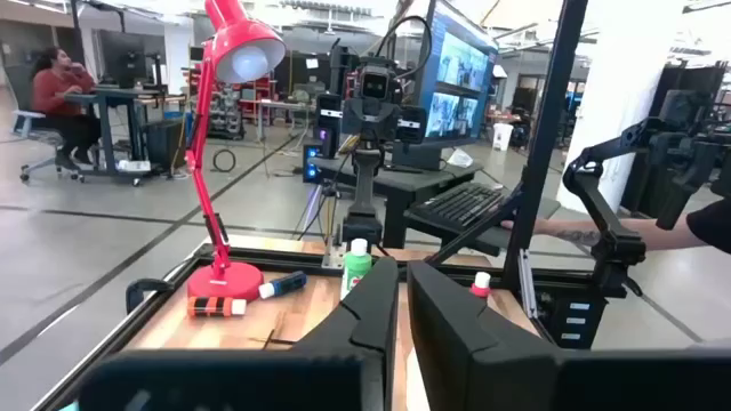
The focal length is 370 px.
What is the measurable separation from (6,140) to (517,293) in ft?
14.84

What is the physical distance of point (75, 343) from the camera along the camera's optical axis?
148.7 cm

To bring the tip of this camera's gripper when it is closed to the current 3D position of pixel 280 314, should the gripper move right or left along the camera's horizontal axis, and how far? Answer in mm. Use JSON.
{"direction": "left", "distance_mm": 150}

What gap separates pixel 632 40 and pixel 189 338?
373.9cm

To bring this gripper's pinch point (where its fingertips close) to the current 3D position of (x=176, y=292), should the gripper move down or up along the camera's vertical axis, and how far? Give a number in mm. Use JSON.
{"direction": "down", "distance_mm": 120}

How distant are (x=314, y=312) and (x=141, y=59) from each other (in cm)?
398.7

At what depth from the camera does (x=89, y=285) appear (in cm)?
180.0

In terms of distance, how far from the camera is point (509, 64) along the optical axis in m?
3.87

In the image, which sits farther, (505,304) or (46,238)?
(46,238)

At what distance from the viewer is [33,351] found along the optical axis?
1437mm

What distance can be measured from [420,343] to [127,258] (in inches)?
93.25

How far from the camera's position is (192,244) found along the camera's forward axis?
7.202 feet

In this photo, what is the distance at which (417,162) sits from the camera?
1.10m

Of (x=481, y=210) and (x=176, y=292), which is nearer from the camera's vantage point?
(x=176, y=292)

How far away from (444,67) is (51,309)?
1941mm

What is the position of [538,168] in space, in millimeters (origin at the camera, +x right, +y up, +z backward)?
(324, 78, -704)

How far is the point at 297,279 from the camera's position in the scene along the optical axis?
650 millimetres

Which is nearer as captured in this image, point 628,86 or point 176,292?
point 176,292

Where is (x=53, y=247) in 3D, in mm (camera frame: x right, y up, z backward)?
(-1767, -214, -2048)

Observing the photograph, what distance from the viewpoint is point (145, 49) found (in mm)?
3590

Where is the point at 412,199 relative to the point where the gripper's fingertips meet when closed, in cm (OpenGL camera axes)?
(10.0, 4.4, -82.0)

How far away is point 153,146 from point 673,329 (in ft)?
12.69

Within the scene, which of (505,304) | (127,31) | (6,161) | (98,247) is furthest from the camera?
(127,31)

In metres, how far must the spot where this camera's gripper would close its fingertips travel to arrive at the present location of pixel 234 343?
0.49

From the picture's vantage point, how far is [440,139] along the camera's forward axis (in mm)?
969

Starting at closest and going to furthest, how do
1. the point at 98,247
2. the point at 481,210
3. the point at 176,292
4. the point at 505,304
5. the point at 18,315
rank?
the point at 176,292, the point at 505,304, the point at 481,210, the point at 18,315, the point at 98,247

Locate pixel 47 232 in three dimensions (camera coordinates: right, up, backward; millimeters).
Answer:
(-1913, -139, -2178)
